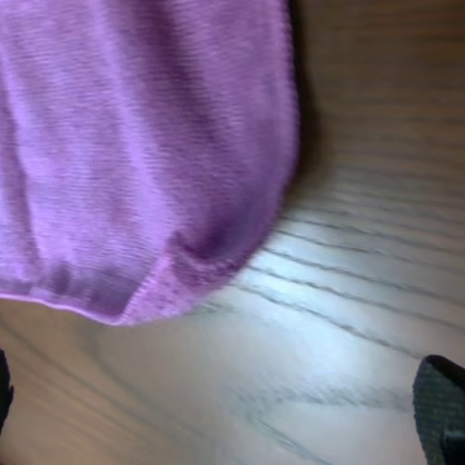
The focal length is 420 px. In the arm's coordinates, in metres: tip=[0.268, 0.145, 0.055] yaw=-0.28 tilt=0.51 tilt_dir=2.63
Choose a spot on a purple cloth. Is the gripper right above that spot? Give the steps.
Purple cloth: at (79, 122)
Spot straight below the gripper: (301, 274)
Error right in the image ~ -0.102 m
Error up in the image ~ 0.051 m
Image right, in the arm's axes = (cos(yaw), sin(yaw)) = (cos(-0.28), sin(-0.28)) = (0.961, -0.276)
Image up, in the arm's axes = (-sin(yaw), cos(yaw)) = (0.276, 0.961)
Move = error right * image right + error up * image up = -0.102 * (0.961, -0.276) + 0.051 * (0.276, 0.961) = (-0.084, 0.077) m
Goal = tip + move = (0.268, 0.145) + (-0.084, 0.077) = (0.184, 0.222) m
Distance to move = sqrt((-0.084)**2 + 0.077**2) = 0.114 m
Lined up (within 0.02 m)? 0.114 >= 0.02, so no
